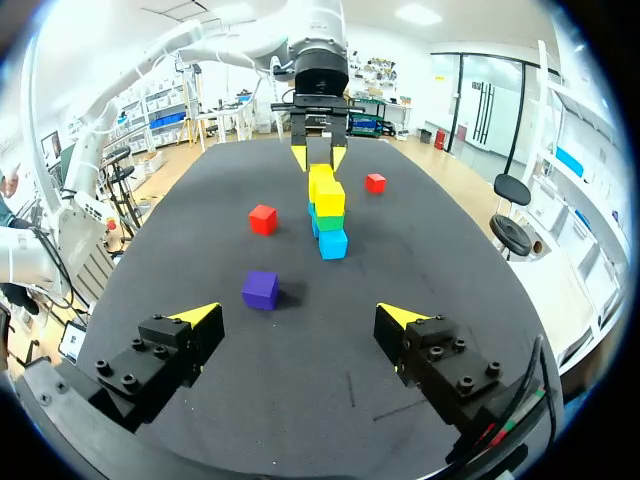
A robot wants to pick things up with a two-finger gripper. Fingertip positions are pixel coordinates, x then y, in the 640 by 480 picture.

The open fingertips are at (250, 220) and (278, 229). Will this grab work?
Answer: Yes

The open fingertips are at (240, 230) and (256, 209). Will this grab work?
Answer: No

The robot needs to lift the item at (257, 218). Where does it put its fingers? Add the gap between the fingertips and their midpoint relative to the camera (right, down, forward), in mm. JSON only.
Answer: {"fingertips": [[246, 237], [282, 214]], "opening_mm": 72, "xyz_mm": [-61, -11, 312]}

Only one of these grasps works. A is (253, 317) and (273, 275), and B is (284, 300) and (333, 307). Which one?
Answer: A

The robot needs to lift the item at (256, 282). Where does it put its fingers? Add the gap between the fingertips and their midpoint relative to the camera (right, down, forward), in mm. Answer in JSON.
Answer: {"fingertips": [[228, 311], [294, 278]], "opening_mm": 83, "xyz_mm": [-47, 68, 219]}

